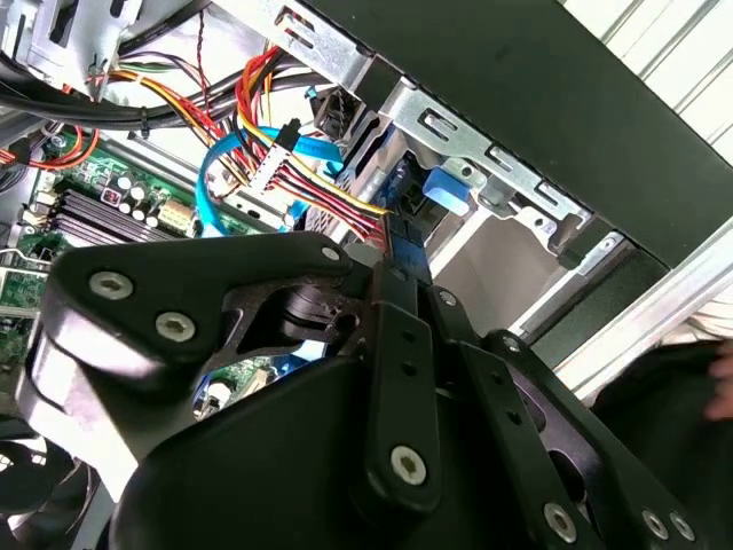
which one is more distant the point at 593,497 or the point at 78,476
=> The point at 78,476.
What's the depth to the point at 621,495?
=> 8.4 cm.
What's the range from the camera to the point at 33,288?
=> 33.3 cm.
